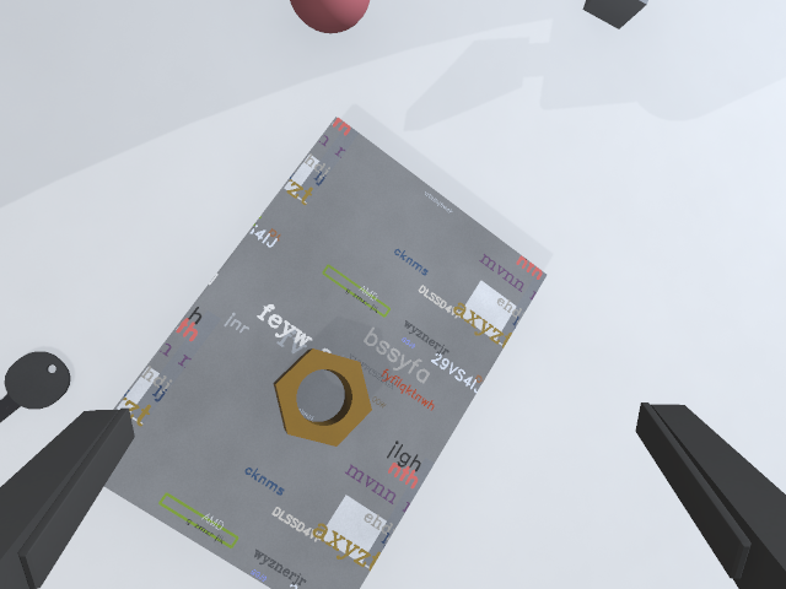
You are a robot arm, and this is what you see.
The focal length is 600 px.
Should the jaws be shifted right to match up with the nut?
No.
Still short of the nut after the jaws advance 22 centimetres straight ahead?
No.
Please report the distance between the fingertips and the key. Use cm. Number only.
21.2
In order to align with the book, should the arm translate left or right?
left
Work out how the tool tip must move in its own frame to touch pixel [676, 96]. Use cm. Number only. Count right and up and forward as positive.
(18.5, 4.3, 28.6)
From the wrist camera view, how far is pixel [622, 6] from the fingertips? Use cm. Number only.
33.1
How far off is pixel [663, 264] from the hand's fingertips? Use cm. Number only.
28.8
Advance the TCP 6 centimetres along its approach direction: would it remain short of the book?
Yes.
